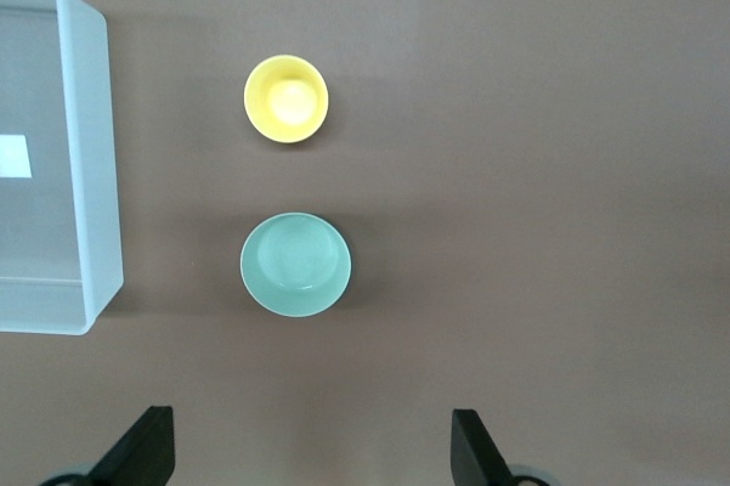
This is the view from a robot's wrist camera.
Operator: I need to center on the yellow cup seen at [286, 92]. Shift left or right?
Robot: Left.
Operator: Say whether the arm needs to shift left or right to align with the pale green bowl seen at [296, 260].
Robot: Left.
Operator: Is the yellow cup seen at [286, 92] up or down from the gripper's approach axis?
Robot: Up.
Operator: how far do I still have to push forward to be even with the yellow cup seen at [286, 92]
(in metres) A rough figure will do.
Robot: 0.35 m.
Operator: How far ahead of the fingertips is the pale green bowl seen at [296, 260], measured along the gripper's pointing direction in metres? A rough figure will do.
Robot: 0.40 m.
